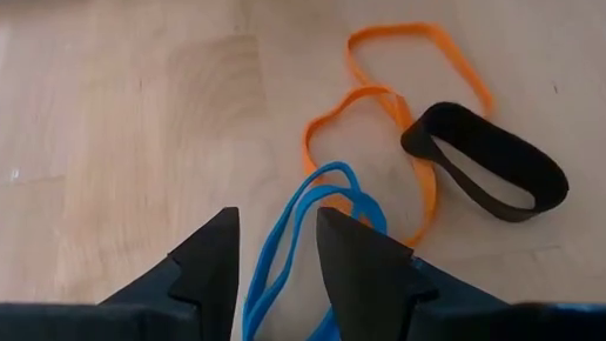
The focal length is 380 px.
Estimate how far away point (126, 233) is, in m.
0.156
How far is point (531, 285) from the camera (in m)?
0.126
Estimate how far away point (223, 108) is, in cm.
17.6
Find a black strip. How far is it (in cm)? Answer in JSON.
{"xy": [492, 146], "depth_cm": 13.6}
